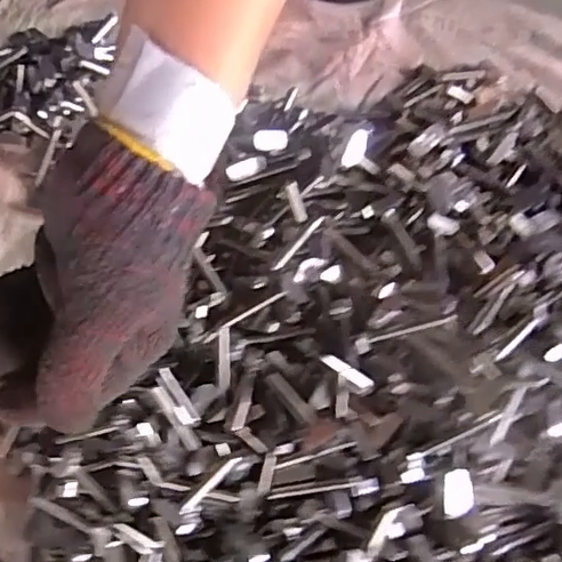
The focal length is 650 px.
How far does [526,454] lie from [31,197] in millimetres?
398

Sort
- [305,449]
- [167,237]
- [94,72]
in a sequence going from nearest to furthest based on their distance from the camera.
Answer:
1. [167,237]
2. [305,449]
3. [94,72]

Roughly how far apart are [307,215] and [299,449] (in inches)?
6.72

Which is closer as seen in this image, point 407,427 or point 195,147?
point 195,147

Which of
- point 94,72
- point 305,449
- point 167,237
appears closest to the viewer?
point 167,237

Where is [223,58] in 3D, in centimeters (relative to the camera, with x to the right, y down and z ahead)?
(-2.5, -8.3, 26.5)

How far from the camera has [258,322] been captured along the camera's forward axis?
45.7cm

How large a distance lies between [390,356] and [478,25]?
0.379 metres

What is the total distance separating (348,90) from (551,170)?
0.574 ft

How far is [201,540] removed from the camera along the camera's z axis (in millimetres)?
394

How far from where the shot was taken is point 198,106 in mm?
258

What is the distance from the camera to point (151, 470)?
39.5 centimetres

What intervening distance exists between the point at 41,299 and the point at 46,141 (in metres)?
0.276

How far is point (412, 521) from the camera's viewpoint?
385 mm

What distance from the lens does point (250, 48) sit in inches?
10.64

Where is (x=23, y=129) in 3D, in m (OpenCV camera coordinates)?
(-0.210, -0.122, 0.519)

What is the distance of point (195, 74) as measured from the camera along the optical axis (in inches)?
10.02

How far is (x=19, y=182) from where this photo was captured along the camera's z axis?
1.678ft

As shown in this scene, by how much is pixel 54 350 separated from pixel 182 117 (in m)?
0.102

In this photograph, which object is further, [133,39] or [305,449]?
[305,449]

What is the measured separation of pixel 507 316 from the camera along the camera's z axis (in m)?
0.451

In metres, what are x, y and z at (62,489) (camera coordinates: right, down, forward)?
(-0.140, 0.133, 0.384)
